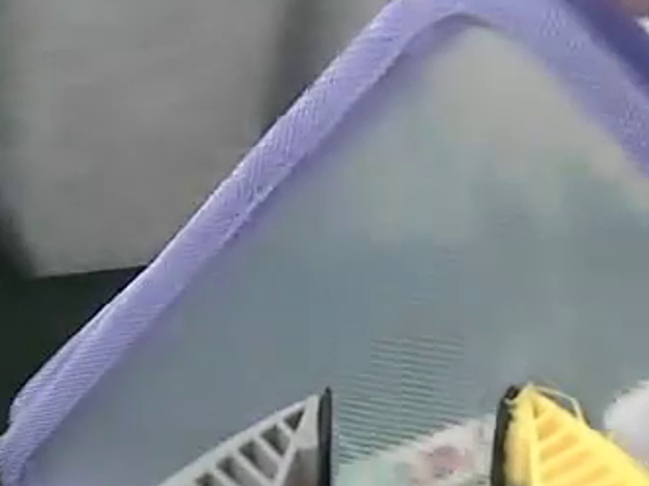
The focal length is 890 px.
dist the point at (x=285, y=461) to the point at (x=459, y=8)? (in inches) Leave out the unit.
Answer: 4.7
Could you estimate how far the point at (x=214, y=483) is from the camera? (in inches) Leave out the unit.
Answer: 4.1
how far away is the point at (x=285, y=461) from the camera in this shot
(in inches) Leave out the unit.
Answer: 4.3
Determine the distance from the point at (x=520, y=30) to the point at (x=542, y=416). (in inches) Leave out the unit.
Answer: 3.8
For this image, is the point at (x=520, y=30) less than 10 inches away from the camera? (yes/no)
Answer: yes
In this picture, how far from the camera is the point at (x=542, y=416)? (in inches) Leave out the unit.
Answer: 4.7
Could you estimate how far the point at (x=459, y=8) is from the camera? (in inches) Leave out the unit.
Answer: 7.6
